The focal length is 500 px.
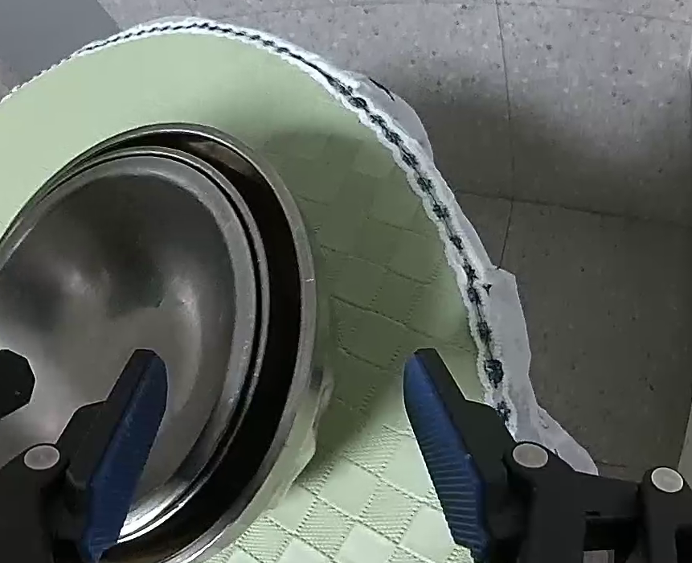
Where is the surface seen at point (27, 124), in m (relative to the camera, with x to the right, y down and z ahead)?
(-0.242, -0.118, 0.314)

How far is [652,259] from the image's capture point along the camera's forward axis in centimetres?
96.8

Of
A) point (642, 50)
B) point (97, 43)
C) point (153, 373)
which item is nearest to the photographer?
point (153, 373)

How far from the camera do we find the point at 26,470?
67 mm

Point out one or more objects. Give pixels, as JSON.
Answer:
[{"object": "bowl", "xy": [116, 282]}]

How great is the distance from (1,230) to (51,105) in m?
0.11

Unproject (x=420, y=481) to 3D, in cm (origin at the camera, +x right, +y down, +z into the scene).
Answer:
(2.4, 6.0, 14.2)

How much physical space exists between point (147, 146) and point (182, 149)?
0.01 meters

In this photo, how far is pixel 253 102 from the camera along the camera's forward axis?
230 mm

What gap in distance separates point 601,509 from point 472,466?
0.03 m

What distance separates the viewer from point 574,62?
70.5 cm

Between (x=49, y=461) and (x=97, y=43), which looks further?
(x=97, y=43)

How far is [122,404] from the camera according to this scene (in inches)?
3.56

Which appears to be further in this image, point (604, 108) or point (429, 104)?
point (429, 104)

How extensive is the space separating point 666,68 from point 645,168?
27.6 cm

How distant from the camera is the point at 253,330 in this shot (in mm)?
112

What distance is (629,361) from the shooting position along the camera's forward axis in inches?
36.11

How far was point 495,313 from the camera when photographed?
16.6 cm
